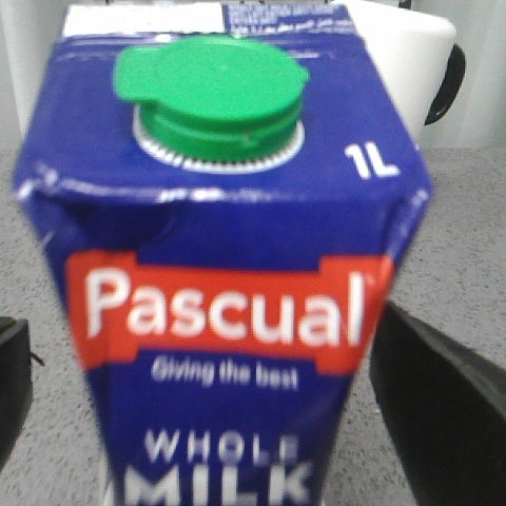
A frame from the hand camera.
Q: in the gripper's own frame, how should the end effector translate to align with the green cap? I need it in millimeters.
3 mm right, 63 mm up
